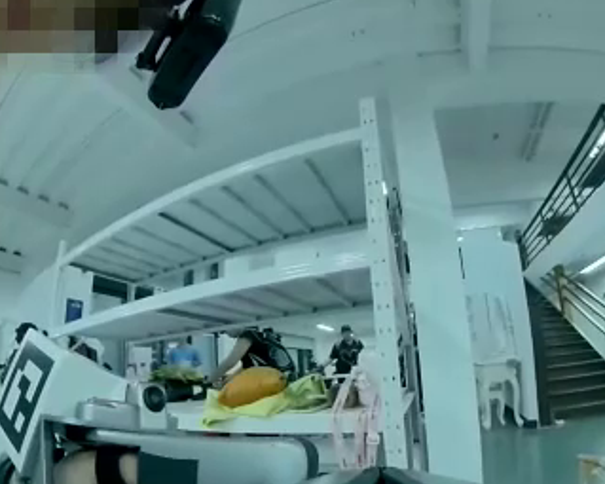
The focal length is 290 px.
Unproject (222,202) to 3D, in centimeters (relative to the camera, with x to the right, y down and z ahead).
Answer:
(-32.5, -16.7, 124.9)

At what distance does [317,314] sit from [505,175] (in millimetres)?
4485

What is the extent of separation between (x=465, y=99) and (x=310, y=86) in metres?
0.921

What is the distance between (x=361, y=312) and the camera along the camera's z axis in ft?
4.278

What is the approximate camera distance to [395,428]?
0.537 m

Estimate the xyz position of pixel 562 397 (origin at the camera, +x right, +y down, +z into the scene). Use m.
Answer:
(2.725, 1.507, 1.893)

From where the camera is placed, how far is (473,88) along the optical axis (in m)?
1.438

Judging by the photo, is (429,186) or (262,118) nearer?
(429,186)

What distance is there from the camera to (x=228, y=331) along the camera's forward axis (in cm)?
159.3

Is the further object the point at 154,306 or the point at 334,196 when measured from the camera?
the point at 334,196

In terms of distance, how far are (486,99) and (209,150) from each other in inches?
73.51

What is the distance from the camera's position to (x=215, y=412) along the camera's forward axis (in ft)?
2.464

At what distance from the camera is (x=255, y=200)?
125.6cm

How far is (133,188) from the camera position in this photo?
2.506 meters

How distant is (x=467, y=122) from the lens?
3326 mm

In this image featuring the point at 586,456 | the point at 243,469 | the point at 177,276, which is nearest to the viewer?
the point at 243,469

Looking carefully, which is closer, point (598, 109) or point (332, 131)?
point (332, 131)

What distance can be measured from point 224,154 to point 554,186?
484.4cm

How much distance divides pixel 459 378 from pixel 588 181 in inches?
163.48

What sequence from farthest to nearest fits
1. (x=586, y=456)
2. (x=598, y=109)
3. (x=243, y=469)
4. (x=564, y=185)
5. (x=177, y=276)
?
1. (x=564, y=185)
2. (x=598, y=109)
3. (x=177, y=276)
4. (x=586, y=456)
5. (x=243, y=469)

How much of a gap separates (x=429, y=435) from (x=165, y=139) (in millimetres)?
2360

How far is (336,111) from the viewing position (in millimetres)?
1917

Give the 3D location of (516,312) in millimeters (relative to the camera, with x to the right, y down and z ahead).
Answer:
(2214, 620, 2382)
